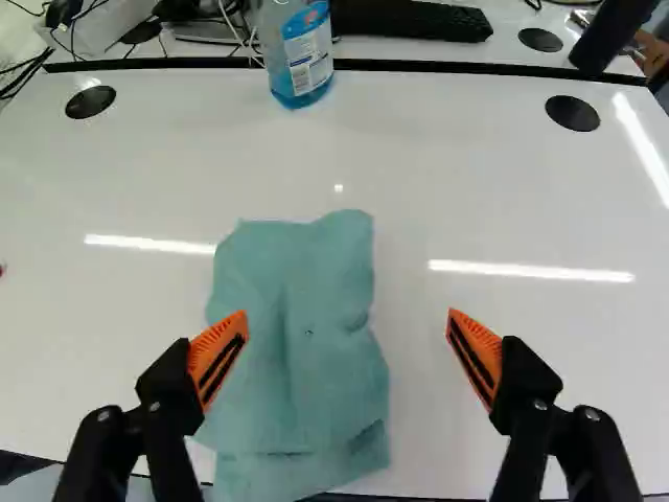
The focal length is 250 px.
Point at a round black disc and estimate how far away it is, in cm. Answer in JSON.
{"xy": [537, 39], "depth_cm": 48.8}
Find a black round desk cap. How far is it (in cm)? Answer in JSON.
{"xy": [568, 110], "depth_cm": 40.6}
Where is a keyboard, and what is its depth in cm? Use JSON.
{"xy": [382, 18], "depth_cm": 47.2}
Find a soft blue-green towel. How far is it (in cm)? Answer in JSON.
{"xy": [294, 426], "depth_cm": 20.7}
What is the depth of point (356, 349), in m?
0.228
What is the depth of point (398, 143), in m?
0.378
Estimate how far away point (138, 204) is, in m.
0.335
